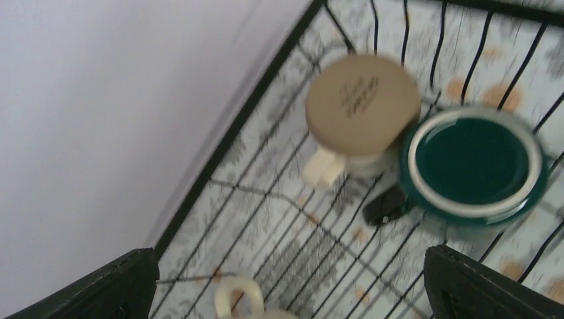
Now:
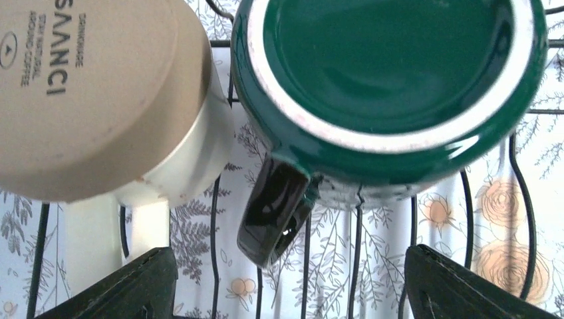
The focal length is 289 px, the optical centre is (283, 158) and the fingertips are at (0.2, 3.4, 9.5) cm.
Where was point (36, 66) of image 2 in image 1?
[349, 102]
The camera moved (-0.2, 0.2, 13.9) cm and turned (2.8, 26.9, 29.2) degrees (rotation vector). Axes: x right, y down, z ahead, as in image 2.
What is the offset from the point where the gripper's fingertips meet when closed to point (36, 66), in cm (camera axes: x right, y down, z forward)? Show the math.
In image 1: (349, 102)
Lens distortion: small
Without the rotation = (349, 102) rotated by (-2.8, -26.9, -29.2) degrees = (183, 124)
Parallax in x = 183 − 36 = 147 px
Pixels from centre = 183 − 283 = -100 px
Depth = (focal length × move right − pixels from centre × move ahead) / parallax = (289 × (-0.2) − (-100) × 13.9) / 147 = (-57.8 − (-1390)) / 147 = 1332.2 / 147 = 9.1 cm
Right of the camera ≈ -7.9 cm
Down from the camera ≈ -2.9 cm
Offset = (right, down, depth) − fingertips = (-7.9, -2.9, 9.1) − (0.2, 3.4, 9.5) = (-8.1, -6.3, -0.4) cm
Is that point where the fingertips would close? no
